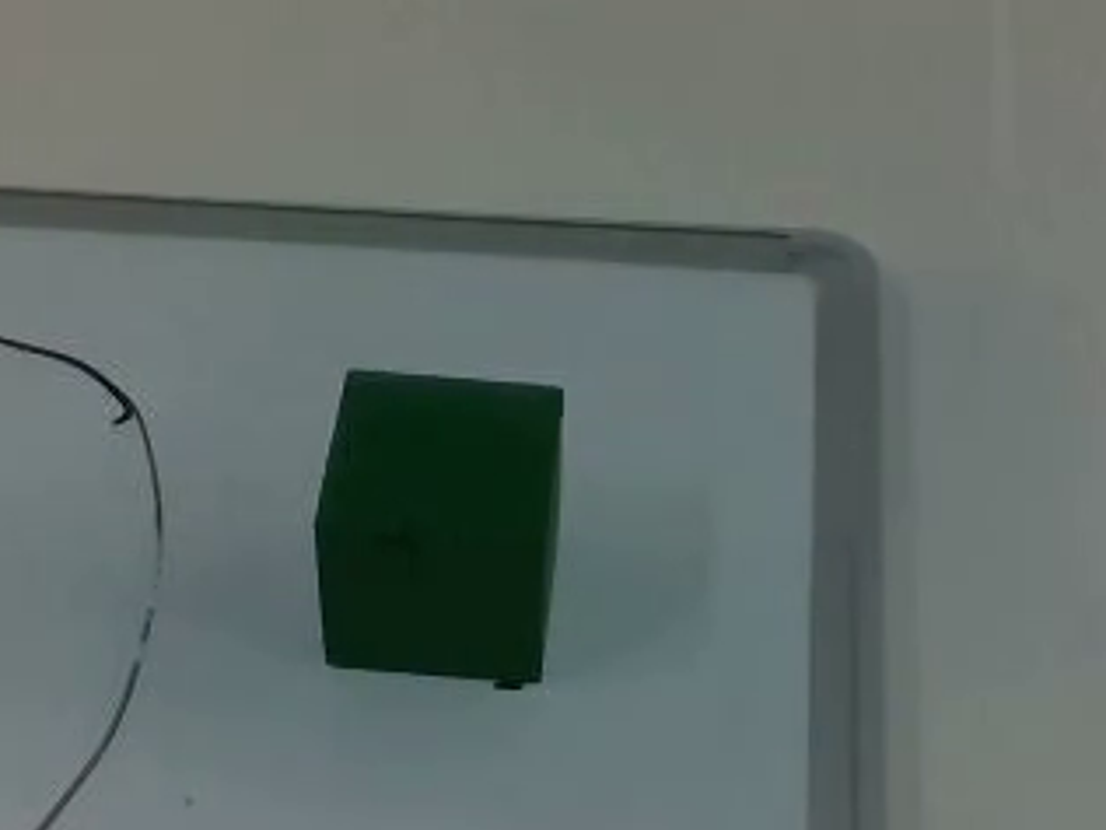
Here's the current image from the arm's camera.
Am I right that the green cube located at (x=446, y=523) is wider than 2 centimeters? True or false?
Answer: true
Depth of the green cube located at (x=446, y=523) from the viewer? (in cm) Reply in plain English.
Answer: The camera sees the green cube located at (x=446, y=523) at a depth of 45 centimeters.
